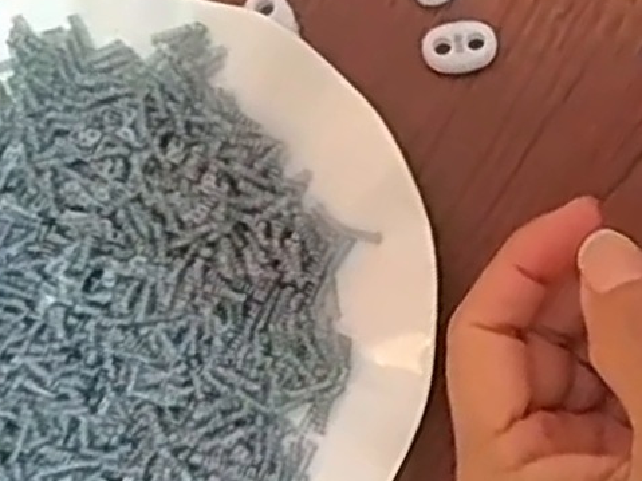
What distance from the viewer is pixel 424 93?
0.31 m

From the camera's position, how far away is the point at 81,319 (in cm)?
30.4

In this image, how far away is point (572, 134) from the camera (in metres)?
0.30

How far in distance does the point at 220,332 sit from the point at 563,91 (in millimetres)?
124

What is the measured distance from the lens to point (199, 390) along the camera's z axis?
0.976 feet

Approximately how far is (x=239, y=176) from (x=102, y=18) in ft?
0.20

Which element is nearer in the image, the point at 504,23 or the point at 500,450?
the point at 500,450

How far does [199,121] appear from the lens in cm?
30.7

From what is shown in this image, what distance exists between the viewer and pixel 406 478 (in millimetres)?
305

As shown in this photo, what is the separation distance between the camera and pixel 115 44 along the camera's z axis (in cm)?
31.3

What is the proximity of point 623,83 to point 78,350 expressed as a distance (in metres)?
0.18

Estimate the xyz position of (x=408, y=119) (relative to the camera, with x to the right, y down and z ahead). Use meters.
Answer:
(0.026, -0.037, 0.310)

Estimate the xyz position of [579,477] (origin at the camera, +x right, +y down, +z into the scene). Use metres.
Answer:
(0.058, 0.054, 0.227)

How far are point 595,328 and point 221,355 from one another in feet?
0.37

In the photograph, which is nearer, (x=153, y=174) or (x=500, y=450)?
(x=500, y=450)

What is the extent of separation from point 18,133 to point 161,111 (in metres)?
0.04

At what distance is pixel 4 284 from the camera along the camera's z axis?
0.31m

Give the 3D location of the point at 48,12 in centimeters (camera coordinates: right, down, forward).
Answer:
(-7.7, -6.7, 31.7)

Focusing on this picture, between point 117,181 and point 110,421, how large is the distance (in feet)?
0.22

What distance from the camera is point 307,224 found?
300mm
